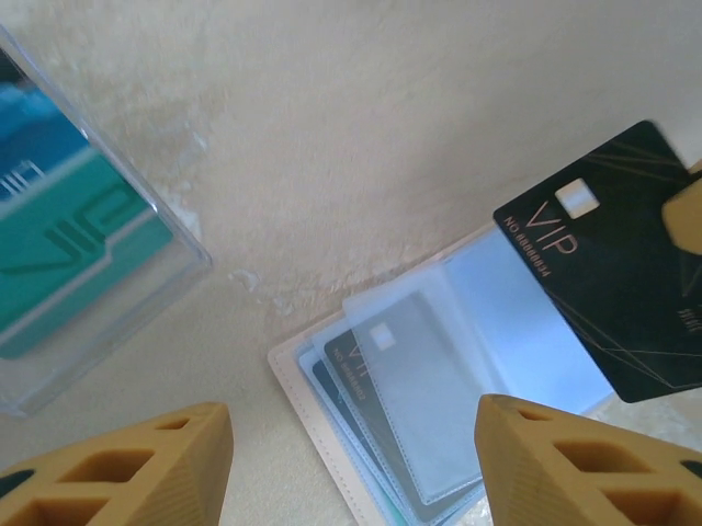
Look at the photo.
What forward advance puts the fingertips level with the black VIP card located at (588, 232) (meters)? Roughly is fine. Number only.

0.06

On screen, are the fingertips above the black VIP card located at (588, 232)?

no

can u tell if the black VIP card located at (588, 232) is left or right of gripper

right

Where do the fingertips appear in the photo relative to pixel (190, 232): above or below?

below

